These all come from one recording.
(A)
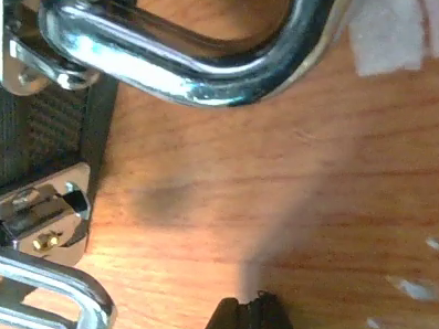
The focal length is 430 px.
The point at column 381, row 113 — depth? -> 6.2 cm.
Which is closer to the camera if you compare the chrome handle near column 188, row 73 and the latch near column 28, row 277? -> The chrome handle.
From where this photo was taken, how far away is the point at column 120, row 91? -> 10.1 cm.
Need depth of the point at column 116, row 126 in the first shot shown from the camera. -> 10.8 cm.
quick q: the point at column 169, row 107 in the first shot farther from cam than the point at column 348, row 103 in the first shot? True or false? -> True.
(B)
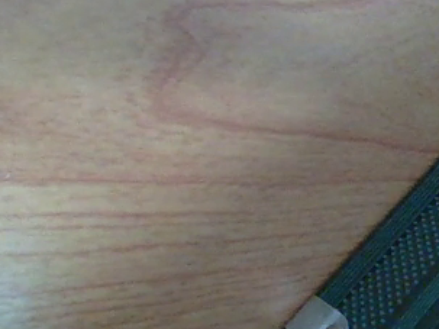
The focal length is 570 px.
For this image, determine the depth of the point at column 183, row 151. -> 11.5 cm.
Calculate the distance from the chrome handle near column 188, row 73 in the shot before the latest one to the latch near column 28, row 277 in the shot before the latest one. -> 5.4 cm.
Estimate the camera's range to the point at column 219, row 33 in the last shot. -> 11.3 cm.
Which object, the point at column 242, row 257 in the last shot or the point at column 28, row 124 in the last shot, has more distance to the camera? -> The point at column 242, row 257 in the last shot.
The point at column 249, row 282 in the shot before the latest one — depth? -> 9.6 cm.
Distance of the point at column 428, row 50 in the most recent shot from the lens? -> 14.7 cm.
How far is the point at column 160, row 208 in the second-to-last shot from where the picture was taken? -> 10.8 cm.
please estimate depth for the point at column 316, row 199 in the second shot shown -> 13.7 cm.
